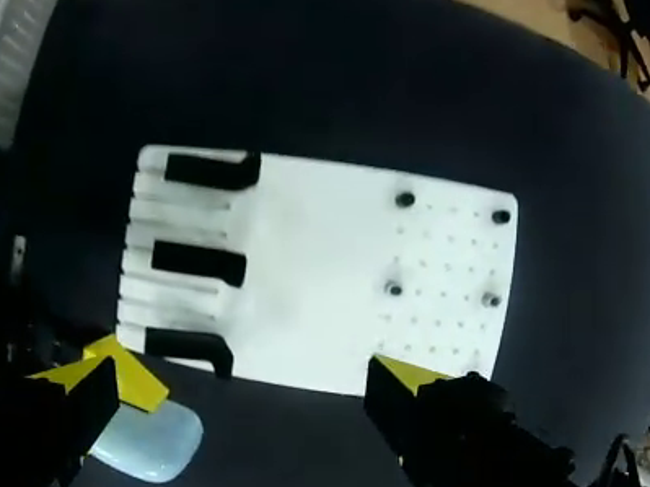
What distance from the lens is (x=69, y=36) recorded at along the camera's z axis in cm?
23.4

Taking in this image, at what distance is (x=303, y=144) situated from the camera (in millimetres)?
241

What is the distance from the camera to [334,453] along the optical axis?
238 mm

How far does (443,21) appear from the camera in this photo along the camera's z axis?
0.25 m

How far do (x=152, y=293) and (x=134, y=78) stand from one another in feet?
0.60

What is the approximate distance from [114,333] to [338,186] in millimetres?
209

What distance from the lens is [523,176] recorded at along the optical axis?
0.810 ft

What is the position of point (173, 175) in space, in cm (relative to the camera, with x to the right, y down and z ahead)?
(-9.9, -4.6, 21.0)

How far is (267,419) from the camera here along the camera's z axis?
0.24 meters

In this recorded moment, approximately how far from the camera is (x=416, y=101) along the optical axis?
9.64 inches

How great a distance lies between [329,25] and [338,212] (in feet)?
0.52

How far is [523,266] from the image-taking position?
9.64 inches

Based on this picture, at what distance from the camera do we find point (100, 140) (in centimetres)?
23.5

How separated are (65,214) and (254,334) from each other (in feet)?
0.63

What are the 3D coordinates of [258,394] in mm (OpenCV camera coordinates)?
(-46, 113, 236)

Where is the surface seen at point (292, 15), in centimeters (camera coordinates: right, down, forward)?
(-1.8, -19.1, 24.3)

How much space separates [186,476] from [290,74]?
1.139 ft

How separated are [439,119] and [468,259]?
0.349 ft
